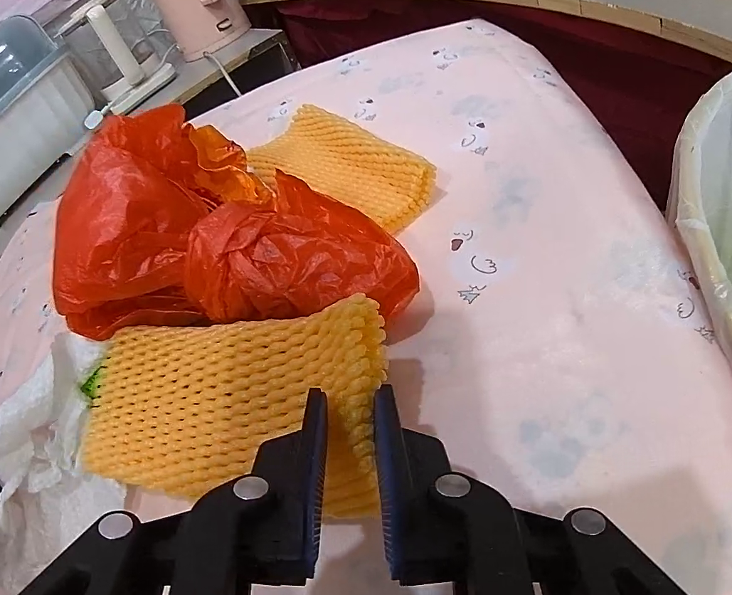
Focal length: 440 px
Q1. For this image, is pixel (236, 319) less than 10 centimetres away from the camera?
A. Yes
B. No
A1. B.

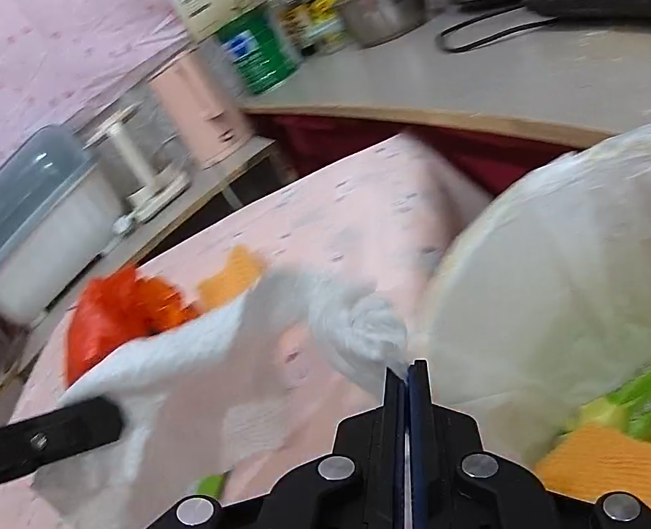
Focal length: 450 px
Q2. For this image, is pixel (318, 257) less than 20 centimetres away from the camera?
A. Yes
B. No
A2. B.

